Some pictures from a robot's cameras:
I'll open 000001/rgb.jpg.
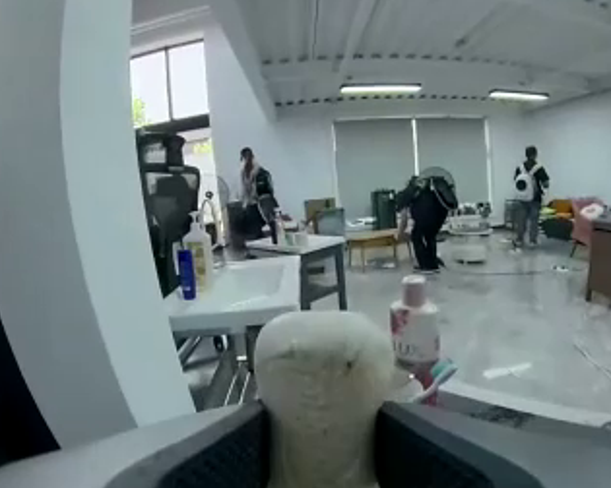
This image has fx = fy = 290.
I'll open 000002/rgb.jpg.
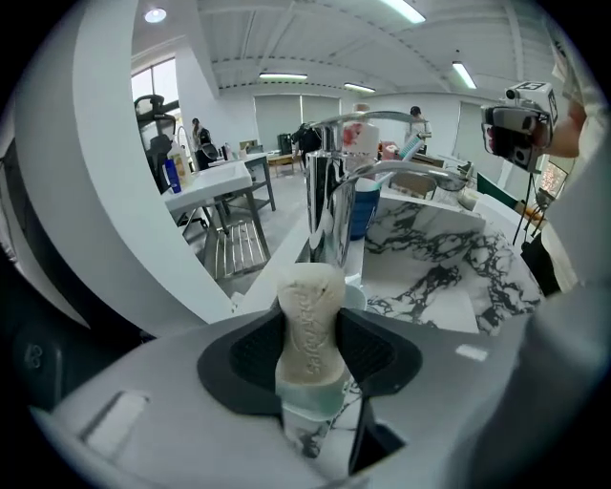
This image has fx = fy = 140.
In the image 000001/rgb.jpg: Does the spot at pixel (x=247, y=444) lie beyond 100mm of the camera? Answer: no
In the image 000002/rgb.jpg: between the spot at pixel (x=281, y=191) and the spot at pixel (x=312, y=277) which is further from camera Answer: the spot at pixel (x=281, y=191)
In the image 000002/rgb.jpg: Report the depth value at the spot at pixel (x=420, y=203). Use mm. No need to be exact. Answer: ~264mm
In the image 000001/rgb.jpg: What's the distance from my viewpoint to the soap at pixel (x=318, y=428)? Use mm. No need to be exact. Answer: ~82mm
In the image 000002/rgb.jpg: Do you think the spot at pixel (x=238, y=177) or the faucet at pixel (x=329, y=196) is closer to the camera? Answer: the faucet at pixel (x=329, y=196)
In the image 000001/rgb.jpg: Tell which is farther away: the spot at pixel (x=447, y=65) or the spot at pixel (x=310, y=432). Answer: the spot at pixel (x=447, y=65)
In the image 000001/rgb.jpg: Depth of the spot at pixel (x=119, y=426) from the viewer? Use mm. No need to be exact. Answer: ~395mm
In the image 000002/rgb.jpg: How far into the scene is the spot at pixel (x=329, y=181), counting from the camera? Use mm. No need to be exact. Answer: ~100mm
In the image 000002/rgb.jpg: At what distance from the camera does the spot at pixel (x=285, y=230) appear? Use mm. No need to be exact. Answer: ~1593mm
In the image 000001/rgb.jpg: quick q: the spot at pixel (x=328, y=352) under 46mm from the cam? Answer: no
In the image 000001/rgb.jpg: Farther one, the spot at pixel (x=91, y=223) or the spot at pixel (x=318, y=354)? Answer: the spot at pixel (x=91, y=223)
